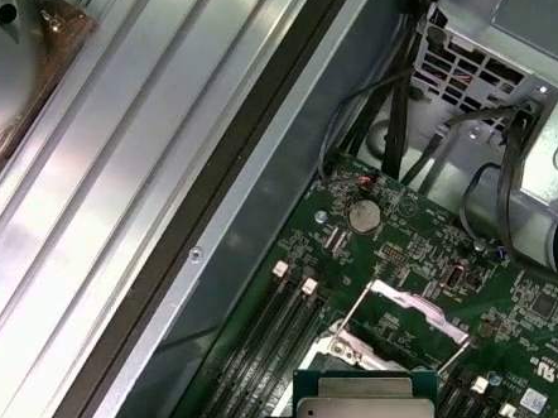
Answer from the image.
point (549, 310) distance from viewpoint - 0.288 m
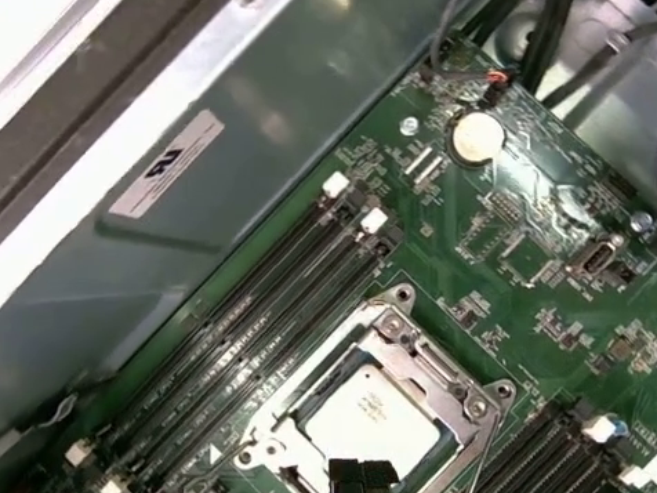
the thin locking lever located at (478, 471) distance from viewpoint - 0.217 m
